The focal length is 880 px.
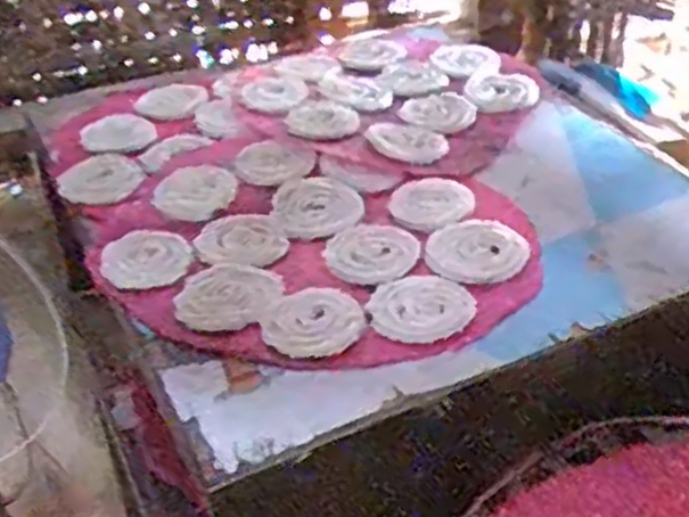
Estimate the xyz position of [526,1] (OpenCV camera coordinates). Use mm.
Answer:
(270, -380, 1295)

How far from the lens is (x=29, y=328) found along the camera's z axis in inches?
38.99

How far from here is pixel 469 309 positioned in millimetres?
669

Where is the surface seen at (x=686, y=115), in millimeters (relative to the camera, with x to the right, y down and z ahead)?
(461, -193, 1173)

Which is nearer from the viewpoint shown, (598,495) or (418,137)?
(598,495)

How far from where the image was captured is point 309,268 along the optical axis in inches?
28.03

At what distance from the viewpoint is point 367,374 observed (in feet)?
2.038

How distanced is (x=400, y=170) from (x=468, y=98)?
0.162 m

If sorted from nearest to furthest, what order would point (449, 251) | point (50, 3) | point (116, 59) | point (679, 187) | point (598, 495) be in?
point (598, 495) < point (449, 251) < point (679, 187) < point (50, 3) < point (116, 59)

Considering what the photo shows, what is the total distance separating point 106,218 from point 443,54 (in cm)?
48.6

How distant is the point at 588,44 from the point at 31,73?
0.794 m

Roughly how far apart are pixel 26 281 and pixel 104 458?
53.9 centimetres

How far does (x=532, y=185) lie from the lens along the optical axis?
0.821 m

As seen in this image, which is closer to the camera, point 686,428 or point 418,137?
point 686,428

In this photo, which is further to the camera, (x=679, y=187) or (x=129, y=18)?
(x=129, y=18)

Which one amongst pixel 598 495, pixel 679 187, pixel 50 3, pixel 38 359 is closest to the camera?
pixel 598 495

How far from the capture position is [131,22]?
1242 mm

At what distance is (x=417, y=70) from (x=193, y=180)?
1.221 ft

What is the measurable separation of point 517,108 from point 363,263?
31.3cm

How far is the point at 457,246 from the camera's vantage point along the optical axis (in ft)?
2.374

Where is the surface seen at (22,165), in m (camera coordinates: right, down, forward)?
(-0.422, -0.122, 1.160)

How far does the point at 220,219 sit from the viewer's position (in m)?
0.777

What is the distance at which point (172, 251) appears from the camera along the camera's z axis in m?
0.738
